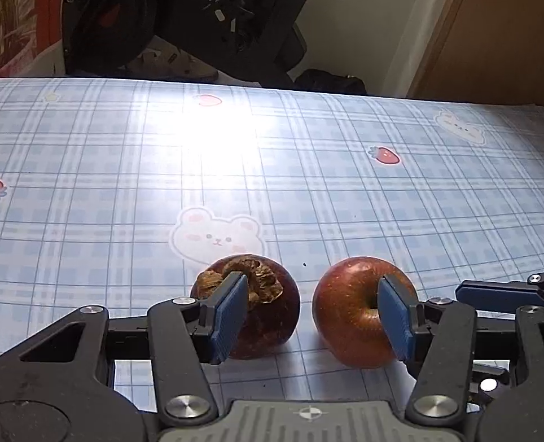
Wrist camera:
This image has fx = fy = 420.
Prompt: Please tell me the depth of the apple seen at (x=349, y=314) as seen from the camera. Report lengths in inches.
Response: 8.5 inches.

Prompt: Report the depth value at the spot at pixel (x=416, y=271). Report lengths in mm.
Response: 303 millimetres.

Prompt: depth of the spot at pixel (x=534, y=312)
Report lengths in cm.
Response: 8.9 centimetres.

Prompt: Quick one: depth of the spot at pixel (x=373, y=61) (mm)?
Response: 1236 millimetres.

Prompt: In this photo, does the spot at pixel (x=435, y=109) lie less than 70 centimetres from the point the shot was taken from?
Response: Yes.

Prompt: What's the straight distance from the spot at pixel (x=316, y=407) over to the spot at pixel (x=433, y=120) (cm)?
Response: 45.0 centimetres.

